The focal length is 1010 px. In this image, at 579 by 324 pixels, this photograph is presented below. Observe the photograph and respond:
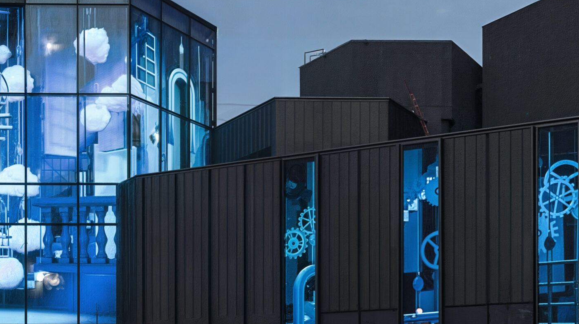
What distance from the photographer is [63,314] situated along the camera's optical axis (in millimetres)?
51873

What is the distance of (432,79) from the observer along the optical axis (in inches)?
2195

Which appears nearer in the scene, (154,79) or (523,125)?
(523,125)

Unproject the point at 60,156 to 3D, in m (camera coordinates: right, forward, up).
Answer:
(-11.89, 52.63, 0.29)

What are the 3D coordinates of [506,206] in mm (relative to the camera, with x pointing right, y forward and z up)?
(8308, 38410, -1694)

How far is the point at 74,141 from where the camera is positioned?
5271 cm

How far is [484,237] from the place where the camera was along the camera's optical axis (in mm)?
38761

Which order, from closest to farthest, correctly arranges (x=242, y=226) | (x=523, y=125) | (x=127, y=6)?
(x=523, y=125) → (x=242, y=226) → (x=127, y=6)

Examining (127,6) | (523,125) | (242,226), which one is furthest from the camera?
(127,6)

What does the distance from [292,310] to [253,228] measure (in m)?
4.28

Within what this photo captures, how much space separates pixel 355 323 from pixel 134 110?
61.2ft

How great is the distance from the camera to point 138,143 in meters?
53.5

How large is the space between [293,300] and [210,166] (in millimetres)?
7788

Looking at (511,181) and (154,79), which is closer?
(511,181)

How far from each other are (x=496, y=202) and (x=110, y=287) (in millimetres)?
22387

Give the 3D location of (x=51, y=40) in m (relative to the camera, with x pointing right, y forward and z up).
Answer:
(-12.52, 53.43, 6.41)

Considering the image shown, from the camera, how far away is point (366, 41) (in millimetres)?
57133

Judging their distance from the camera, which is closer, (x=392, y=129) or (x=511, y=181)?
(x=511, y=181)

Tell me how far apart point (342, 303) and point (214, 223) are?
7978mm

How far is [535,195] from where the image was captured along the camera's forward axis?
37818mm

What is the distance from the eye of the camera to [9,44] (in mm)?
53576

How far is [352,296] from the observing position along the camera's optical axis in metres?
42.0

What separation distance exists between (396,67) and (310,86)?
6.97 m
